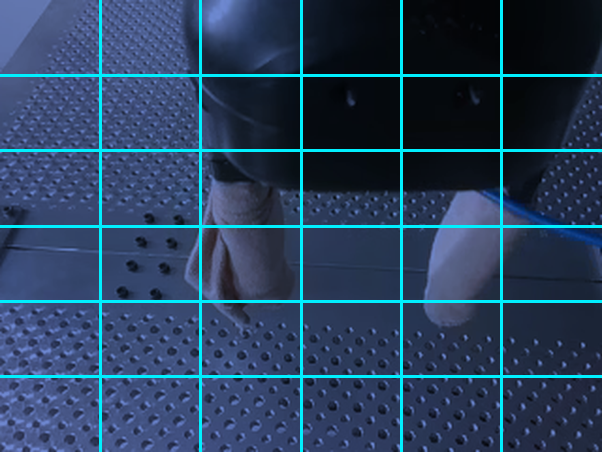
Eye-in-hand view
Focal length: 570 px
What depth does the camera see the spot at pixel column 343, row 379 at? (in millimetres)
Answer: 454
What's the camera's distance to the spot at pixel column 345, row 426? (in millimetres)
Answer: 434
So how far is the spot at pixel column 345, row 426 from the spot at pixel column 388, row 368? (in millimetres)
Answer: 58
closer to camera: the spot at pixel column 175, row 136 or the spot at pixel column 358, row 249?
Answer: spot at pixel column 358, row 249
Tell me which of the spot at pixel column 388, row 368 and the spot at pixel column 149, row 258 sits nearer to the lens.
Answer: spot at pixel column 388, row 368
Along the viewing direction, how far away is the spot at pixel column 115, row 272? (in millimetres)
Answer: 527
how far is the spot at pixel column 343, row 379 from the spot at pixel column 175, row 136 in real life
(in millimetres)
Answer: 343
